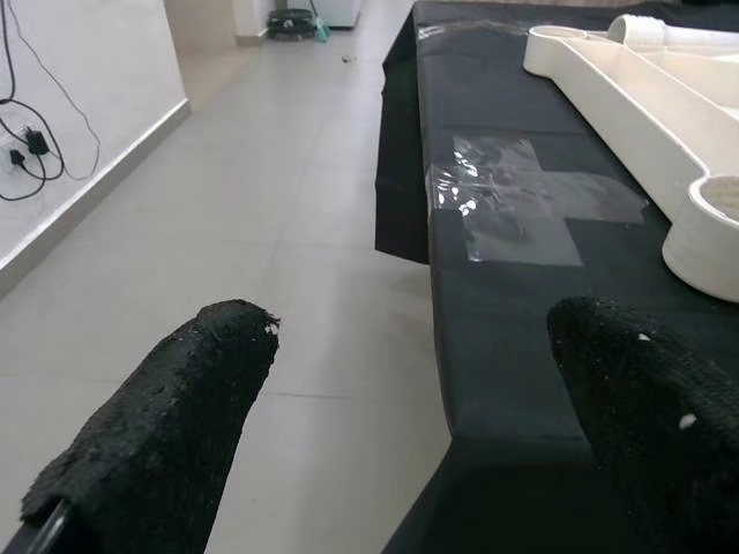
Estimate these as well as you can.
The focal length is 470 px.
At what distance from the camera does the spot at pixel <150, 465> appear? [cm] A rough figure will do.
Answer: 6 cm.
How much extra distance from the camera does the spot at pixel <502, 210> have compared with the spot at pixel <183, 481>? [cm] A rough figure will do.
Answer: 21 cm.
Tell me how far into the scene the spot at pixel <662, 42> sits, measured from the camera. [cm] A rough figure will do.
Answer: 42 cm.
